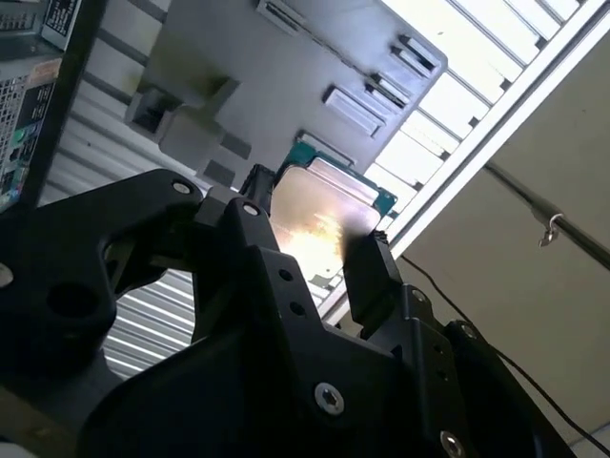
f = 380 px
depth to the spot at pixel column 559, row 267: 144.3 cm
nearer to lens (the spot at pixel column 558, row 277 / the spot at pixel column 355, row 439): the spot at pixel column 355, row 439
farther of the spot at pixel column 272, row 122 and the spot at pixel column 207, row 331: the spot at pixel column 272, row 122
